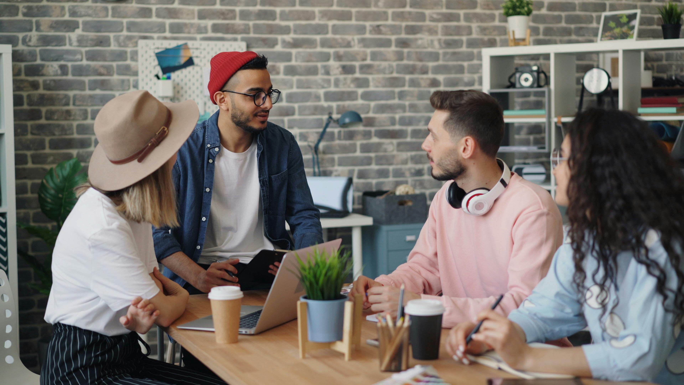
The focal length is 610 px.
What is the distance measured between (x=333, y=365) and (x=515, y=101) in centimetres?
387

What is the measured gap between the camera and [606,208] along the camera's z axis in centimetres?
117

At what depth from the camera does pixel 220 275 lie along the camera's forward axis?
6.57ft

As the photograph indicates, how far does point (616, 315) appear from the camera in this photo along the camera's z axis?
46.0 inches

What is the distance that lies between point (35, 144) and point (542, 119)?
3226mm

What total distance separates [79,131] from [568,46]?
125 inches

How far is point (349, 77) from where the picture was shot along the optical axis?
4.36m

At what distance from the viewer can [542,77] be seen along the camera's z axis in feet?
15.5

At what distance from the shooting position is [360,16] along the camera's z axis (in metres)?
4.35

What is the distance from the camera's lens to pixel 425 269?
197 cm

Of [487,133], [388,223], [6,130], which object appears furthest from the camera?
[388,223]

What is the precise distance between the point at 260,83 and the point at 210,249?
0.64 meters

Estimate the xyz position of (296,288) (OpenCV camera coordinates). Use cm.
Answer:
(-11, 24, 154)

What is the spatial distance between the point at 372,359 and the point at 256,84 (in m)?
1.27

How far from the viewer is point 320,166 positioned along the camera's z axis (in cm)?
436

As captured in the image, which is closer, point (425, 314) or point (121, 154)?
point (425, 314)

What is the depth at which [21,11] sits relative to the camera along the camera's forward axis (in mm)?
3742

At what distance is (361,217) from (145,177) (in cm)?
249

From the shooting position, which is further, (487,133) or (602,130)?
(487,133)

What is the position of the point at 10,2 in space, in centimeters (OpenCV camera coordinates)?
(-201, -115, 372)

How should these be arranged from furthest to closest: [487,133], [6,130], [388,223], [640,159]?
[388,223], [6,130], [487,133], [640,159]

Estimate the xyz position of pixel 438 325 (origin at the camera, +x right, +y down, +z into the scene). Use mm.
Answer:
(193, 266, 1230)

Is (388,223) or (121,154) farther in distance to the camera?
(388,223)
